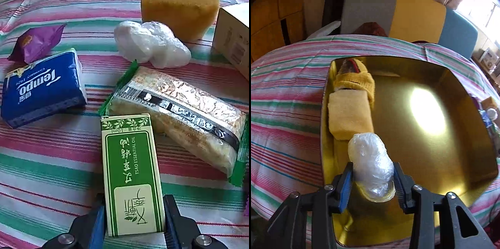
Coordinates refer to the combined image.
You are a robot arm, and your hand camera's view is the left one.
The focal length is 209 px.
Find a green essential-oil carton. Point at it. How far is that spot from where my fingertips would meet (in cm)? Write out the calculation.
Where the fingertips would meet: at (135, 201), depth ≈ 12.9 cm
Green essential-oil carton: at (131, 172), depth ≈ 11.1 cm
Ahead = object depth - fingertip depth = 11.1 - 12.9 = -1.8 cm
Right of the fingertips ≈ -0.2 cm
Down from the fingertips ≈ -2.1 cm
Total distance = √(ahead² + right² + down²) = √((-1.8)² + (-0.2)² + (-2.1)²) = 2.8 cm
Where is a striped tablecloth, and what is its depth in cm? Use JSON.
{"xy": [33, 172], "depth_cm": 15.2}
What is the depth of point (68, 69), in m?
0.16
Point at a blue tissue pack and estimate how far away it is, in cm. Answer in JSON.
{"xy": [43, 91], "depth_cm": 14.8}
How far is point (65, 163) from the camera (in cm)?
15.3
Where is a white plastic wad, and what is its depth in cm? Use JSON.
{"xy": [152, 43], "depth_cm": 14.6}
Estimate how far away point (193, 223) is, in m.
0.09
